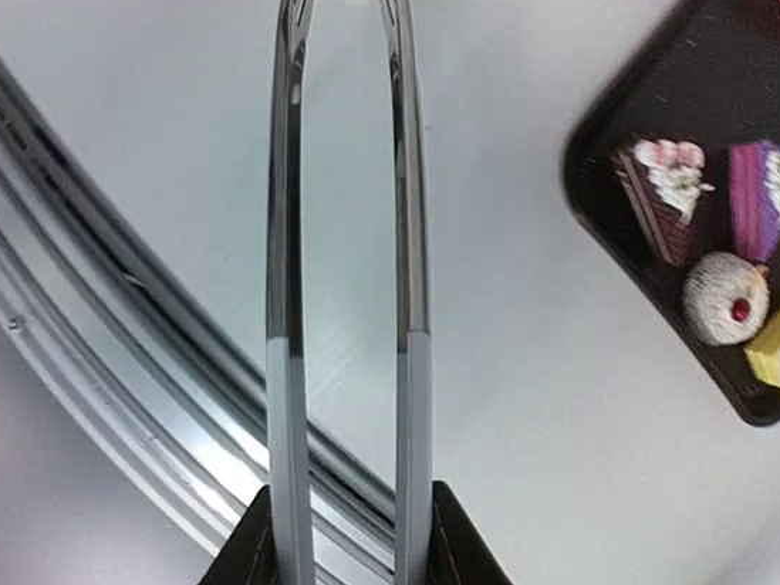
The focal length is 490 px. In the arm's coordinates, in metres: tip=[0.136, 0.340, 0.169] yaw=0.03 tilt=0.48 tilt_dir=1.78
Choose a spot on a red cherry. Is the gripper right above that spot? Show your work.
Red cherry: pixel (742, 307)
Where the gripper would land: (385, 355)
Offset right in the picture ≈ 0.202 m
Offset up in the picture ≈ 0.023 m
Picture right, in the arm's axes = (cos(yaw), sin(yaw)) = (cos(0.03), sin(0.03)) = (1.000, 0.030)
Picture up, in the arm's axes = (-sin(yaw), cos(yaw)) = (-0.030, 1.000)
Move = offset right × picture right + offset up × picture up = 0.202 × (1.000, 0.030) + 0.023 × (-0.030, 1.000) = (0.201, 0.029) m
New position = tip + move = (0.136, 0.340) + (0.201, 0.029) = (0.337, 0.369) m
Distance to move = √(0.201² + 0.029²) = 0.203 m
Lined up (within 0.02 m)? 0.203 ≥ 0.02, so no
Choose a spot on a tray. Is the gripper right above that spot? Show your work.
Tray: pixel (729, 73)
Where the gripper would land: (385, 355)
Offset right in the picture ≈ 0.235 m
Offset up in the picture ≈ 0.173 m
Picture right, in the arm's axes = (cos(yaw), sin(yaw)) = (cos(0.03), sin(0.03)) = (1.000, 0.030)
Picture up, in the arm's axes = (-sin(yaw), cos(yaw)) = (-0.030, 1.000)
Move = offset right × picture right + offset up × picture up = 0.235 × (1.000, 0.030) + 0.173 × (-0.030, 1.000) = (0.230, 0.180) m
New position = tip + move = (0.136, 0.340) + (0.230, 0.180) = (0.366, 0.520) m
Distance to move = √(0.230² + 0.180²) = 0.292 m
Lined up (within 0.02 m)? 0.292 ≥ 0.02, so no
